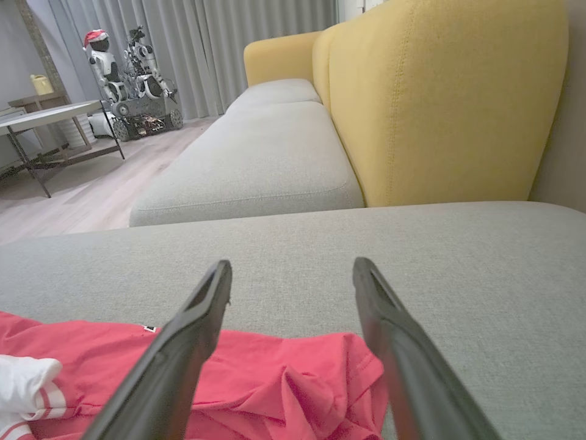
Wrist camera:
Ranking the surface at (157, 17) and the surface at (343, 60) by distance from the camera, which comes out farther?
The surface at (157, 17).

the depth at the surface at (348, 199), in cm?
Approximately 68.7 centimetres.

Can you tell if the surface at (311, 361) is more than 14 centimetres away from the camera? (yes/no)
Yes.

Camera-to-surface at (575, 341) range, in cm?
Approximately 23.9 centimetres.

